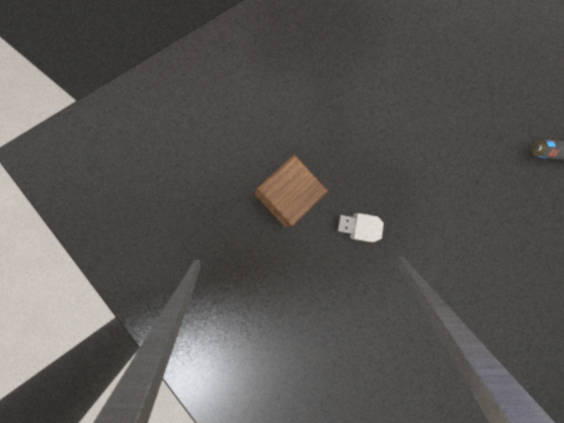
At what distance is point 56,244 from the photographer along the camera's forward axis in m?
0.868

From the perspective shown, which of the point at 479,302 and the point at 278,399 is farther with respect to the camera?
the point at 479,302

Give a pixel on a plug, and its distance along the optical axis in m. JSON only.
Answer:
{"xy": [361, 226], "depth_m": 0.232}

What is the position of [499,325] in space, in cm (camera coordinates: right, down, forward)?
(16.9, 8.9, 25.3)

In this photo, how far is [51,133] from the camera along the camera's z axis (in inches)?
8.35

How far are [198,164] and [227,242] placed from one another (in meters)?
0.060

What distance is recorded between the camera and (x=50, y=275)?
861mm

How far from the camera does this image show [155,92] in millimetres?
224

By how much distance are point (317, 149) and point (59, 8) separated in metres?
0.540

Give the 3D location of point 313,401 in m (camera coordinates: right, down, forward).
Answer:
(0.022, 0.134, 0.228)

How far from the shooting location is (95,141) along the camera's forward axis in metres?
0.216

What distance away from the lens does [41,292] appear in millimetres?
855

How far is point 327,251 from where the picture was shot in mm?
236

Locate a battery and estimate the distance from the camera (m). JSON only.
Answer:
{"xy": [561, 150], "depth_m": 0.257}

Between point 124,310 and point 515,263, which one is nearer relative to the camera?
point 124,310

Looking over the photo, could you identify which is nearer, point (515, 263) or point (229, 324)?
point (229, 324)

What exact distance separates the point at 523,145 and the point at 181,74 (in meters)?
0.282

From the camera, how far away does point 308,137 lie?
240 mm

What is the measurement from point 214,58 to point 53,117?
12.0cm

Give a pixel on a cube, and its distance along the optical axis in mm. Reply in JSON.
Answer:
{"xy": [290, 192], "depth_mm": 201}
